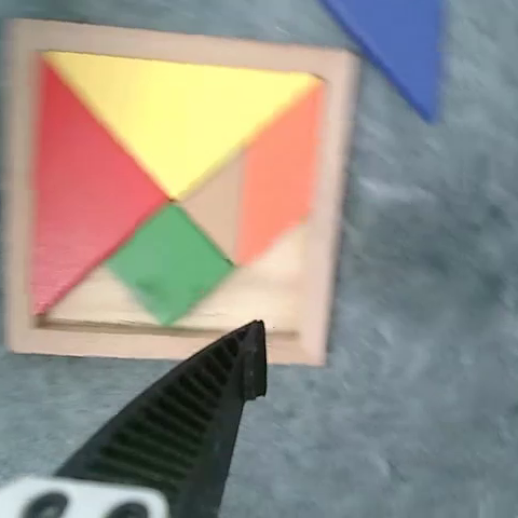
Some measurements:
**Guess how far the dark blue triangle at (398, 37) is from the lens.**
approximately 7.4 inches

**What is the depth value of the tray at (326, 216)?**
approximately 7.6 inches

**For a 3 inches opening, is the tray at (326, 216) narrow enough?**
no

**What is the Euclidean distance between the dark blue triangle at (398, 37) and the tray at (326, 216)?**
approximately 2.9 inches

